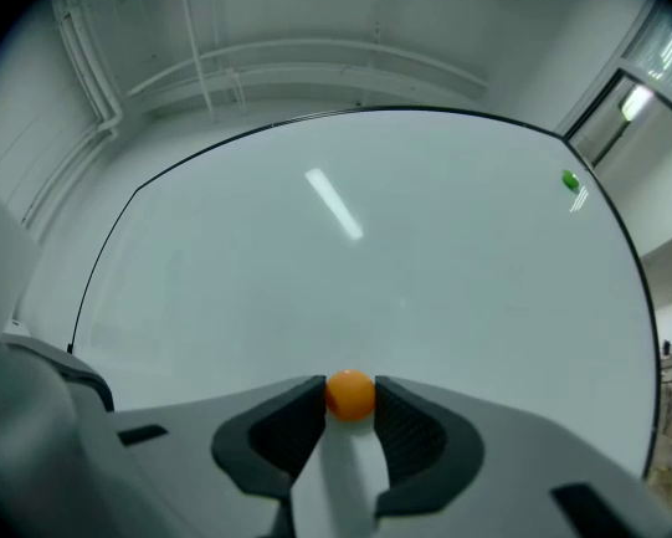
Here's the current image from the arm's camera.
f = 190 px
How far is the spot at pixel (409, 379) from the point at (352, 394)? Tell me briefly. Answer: It's about 38 mm.
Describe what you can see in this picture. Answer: A gripper with dark fingertips holds a small round orange object in front of a large glossy white surface with a black edge, with a small green object near its right side and white walls and pipes beyond.
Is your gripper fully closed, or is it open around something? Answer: Partly open, gripping an object
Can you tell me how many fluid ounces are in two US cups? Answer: Two US cups contain 16 US fluid ounces.
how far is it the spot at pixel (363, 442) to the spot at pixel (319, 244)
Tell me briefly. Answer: The distance is about 152 mm.
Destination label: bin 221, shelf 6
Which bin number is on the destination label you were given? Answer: Bin 221
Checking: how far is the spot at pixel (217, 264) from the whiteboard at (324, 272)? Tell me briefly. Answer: Somewhere around 120 mm.
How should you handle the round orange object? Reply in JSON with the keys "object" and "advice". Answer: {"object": "round orange object", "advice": "Keep a gentle, steady grip with it centred between the fingertips so it doesn't slip or roll away."}
